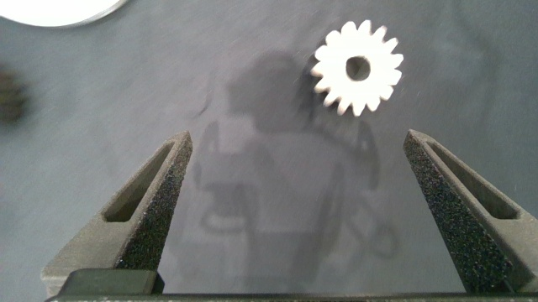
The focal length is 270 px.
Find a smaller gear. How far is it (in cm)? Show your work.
Location: (356, 70)
Endpoints: (327, 36), (385, 99)
Size in pixels = sqrt((385 - 327)^2 + (99 - 36)^2) = 86 px
Actual size: about 5.3 cm
Distance from the camera = focal length * actual size / size in pixels = 270 * 5.3 / 86 = 16.6 cm
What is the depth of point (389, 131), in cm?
19.2
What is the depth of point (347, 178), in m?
0.201
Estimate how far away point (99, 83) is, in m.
0.187
